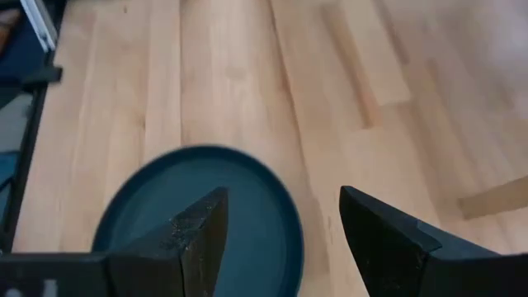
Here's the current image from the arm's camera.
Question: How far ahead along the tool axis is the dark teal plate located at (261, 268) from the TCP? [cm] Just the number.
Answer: 9.5

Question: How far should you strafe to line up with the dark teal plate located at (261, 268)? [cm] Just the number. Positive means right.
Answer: -1.1

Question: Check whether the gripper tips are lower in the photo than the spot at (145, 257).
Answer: no

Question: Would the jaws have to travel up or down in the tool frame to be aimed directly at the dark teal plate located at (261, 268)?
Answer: down

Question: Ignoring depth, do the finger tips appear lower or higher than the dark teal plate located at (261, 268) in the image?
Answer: higher

